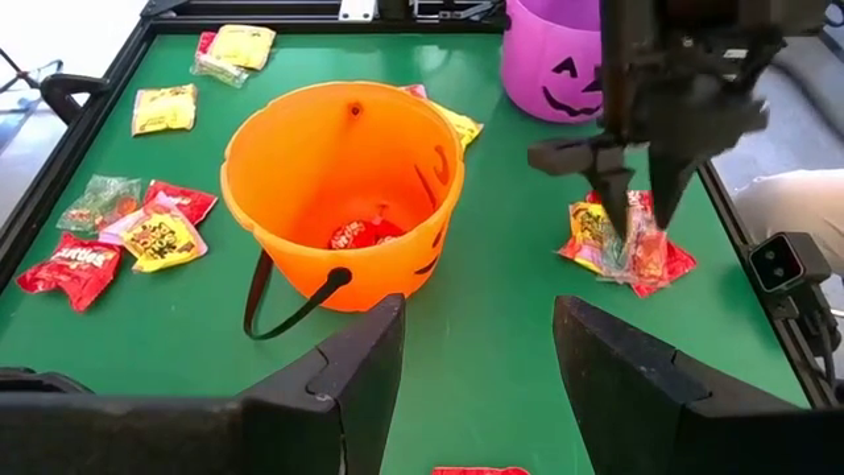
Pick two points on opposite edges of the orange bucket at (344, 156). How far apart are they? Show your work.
Real size ≈ 16.7 cm
Edges: (265, 250), (448, 123)
Apparent size = √((448 - 265)² + (250 - 123)²) = 223 px
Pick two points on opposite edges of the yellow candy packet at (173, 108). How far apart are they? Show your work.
Real size ≈ 7.7 cm
Edges: (134, 112), (196, 106)
Apparent size = √((196 - 134)² + (112 - 106)²) = 62 px
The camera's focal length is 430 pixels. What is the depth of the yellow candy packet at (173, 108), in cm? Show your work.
Distance from the camera = focal length × real size / apparent size = 430 × 7.7 / 62 = 53.4 cm
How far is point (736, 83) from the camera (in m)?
0.27
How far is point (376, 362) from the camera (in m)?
0.08
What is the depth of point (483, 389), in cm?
35.3
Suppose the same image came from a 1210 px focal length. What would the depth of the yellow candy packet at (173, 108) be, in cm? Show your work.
Distance from the camera = focal length × real size / apparent size = 1210 × 7.7 / 62 = 150.3 cm
